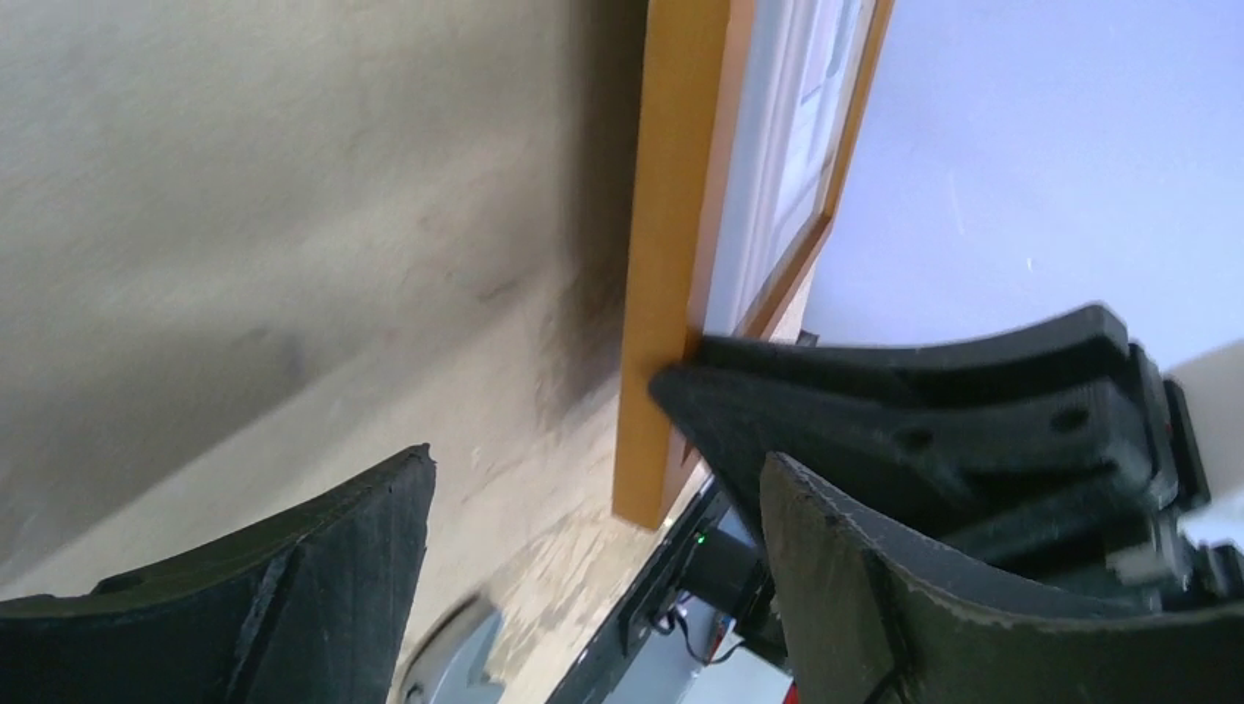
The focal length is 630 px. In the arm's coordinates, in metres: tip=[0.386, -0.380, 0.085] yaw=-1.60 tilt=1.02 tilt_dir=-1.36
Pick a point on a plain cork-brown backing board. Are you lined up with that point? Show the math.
Plain cork-brown backing board: at (684, 140)
Spot straight below the gripper: (400, 365)
Error right in the picture ~ 0.060 m
Error up in the picture ~ 0.057 m
Picture right, in the arm's axes = (cos(yaw), sin(yaw)) = (cos(-1.60), sin(-1.60)) = (-0.029, -1.000)
Picture up, in the arm's axes = (-sin(yaw), cos(yaw)) = (1.000, -0.029)
Move = error right * picture right + error up * picture up = 0.060 * (-0.029, -1.000) + 0.057 * (1.000, -0.029) = (0.055, -0.062) m
Target = tip + move = (0.386, -0.380) + (0.055, -0.062) = (0.441, -0.442) m
Length of the move = sqrt(0.055**2 + (-0.062)**2) = 0.083 m
Lined up (within 0.02 m)? 0.083 >= 0.02, so no
